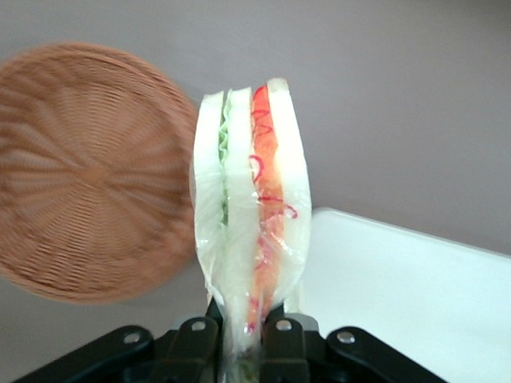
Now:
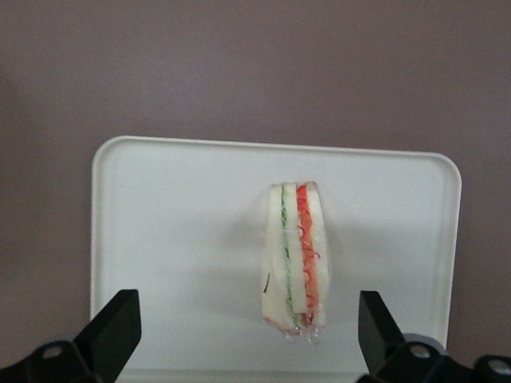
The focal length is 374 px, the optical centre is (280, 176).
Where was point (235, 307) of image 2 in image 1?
hidden
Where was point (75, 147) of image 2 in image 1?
hidden
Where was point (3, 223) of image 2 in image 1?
hidden
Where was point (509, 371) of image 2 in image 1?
on the gripper
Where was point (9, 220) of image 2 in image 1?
hidden
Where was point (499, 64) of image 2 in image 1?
out of view
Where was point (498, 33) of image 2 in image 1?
out of view
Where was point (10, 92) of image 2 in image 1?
hidden
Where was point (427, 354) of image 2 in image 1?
on the gripper
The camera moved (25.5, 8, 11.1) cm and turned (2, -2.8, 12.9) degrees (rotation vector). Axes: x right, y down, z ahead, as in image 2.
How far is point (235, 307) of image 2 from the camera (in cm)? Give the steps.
Match in image 1: hidden, so can't triangulate
Depth by eye ~ 39.5 cm
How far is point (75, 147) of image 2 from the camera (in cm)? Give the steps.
Match in image 1: hidden, so can't triangulate
Depth by eye ~ 37.6 cm
